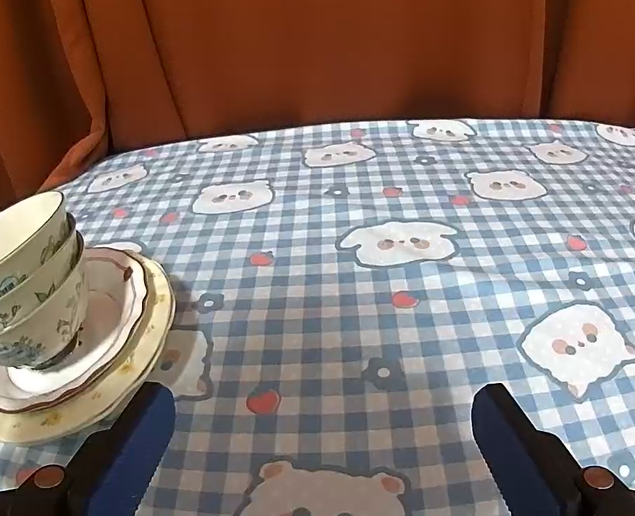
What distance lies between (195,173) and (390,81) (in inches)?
13.02

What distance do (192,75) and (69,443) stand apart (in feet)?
1.800

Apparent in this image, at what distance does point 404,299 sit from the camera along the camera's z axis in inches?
13.62

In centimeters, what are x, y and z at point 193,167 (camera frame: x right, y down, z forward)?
(-18.0, -13.2, 59.5)

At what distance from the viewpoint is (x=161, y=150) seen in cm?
66.7

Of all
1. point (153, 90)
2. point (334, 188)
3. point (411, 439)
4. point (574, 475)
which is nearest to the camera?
point (574, 475)

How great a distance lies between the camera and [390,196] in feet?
1.580

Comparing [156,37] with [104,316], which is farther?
[156,37]

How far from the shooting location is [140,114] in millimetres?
632

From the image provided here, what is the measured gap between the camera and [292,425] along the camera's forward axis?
0.261 m

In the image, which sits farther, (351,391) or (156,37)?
(156,37)

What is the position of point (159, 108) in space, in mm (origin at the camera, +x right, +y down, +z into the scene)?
(-254, -243, 630)

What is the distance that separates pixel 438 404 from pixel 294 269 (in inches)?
7.14

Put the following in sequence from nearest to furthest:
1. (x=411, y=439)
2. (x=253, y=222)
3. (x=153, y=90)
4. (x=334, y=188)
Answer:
(x=411, y=439) < (x=253, y=222) < (x=334, y=188) < (x=153, y=90)

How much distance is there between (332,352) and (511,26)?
1.859 ft

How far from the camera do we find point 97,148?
0.639m

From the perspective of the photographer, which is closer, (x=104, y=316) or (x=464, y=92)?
(x=104, y=316)

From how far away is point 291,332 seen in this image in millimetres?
325

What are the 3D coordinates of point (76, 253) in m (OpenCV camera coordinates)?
(-0.161, -0.004, 0.254)

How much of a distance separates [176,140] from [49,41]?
1.047 feet

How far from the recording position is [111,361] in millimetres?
247

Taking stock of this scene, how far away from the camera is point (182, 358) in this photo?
0.312 m

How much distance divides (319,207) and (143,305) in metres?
0.240
